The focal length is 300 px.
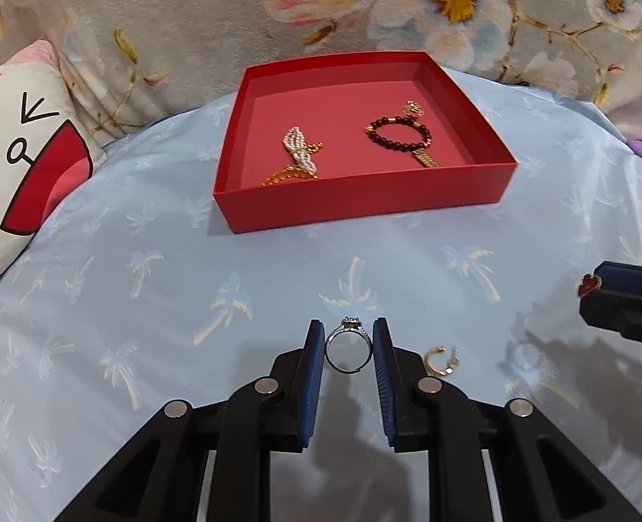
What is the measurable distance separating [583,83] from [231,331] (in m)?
0.647

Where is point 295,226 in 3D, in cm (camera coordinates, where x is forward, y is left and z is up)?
(24.2, 2.1, 2.8)

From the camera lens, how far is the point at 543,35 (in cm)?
27.2

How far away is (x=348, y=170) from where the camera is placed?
27.3 centimetres

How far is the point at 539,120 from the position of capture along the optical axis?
0.291m

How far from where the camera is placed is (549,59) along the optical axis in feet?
1.005

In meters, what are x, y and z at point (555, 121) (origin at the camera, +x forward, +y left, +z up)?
(0.286, -0.313, 0.187)

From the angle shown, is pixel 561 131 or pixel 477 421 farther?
pixel 561 131

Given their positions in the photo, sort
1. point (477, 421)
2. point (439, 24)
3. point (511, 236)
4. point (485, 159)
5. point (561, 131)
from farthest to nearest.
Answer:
point (439, 24) → point (561, 131) → point (485, 159) → point (511, 236) → point (477, 421)

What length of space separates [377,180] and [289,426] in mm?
175

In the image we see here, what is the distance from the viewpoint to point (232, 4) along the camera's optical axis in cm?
27.9

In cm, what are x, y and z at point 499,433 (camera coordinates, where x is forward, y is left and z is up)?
(6.0, -4.5, -4.6)

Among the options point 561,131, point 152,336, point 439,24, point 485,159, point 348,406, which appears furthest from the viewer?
point 439,24

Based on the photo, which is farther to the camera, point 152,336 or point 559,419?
point 152,336

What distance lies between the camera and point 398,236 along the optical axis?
0.731 ft

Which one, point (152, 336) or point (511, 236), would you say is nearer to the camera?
point (152, 336)

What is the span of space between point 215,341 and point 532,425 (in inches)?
6.79

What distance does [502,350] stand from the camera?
15.2 cm

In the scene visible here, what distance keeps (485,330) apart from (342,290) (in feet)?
0.313

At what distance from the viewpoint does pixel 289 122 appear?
0.324 metres

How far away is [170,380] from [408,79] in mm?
438

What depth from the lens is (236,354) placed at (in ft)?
0.563

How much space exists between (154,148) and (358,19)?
0.323 metres
